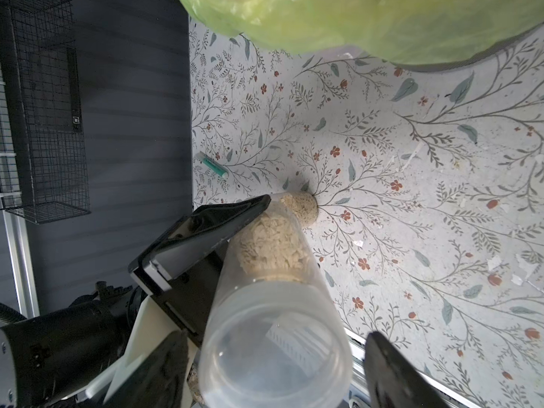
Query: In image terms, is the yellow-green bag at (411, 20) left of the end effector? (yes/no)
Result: No
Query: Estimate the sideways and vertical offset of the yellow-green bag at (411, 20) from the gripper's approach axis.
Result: You'd move 5.2 centimeters to the right and 10.3 centimeters up.
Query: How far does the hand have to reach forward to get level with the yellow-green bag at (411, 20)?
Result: Around 5.7 centimeters to go.
